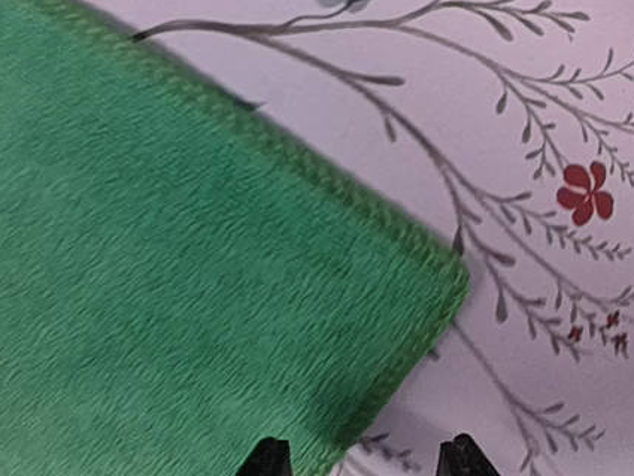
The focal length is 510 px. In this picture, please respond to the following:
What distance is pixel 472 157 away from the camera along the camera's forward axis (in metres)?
0.10

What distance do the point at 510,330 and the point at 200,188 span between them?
73mm

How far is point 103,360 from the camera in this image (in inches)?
4.35

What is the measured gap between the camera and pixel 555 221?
3.94 inches

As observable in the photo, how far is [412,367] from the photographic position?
0.356ft

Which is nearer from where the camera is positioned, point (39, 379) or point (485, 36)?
point (485, 36)

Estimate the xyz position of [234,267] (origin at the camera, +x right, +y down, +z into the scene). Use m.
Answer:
(-0.017, 0.006, 0.104)

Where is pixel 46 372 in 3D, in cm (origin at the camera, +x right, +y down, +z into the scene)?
(-6.7, 3.4, 11.2)

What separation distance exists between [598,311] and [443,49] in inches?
2.70

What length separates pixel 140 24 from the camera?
0.10 metres

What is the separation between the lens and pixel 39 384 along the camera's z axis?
113 mm

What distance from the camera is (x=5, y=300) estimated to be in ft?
0.36

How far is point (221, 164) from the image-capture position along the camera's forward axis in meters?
0.10

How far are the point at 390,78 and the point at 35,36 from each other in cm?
7.9

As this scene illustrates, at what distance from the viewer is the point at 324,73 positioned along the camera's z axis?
9.6 cm

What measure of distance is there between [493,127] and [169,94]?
0.07 m

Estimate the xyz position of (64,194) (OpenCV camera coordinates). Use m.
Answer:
(-0.056, -0.009, 0.103)

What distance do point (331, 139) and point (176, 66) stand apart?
35 millimetres
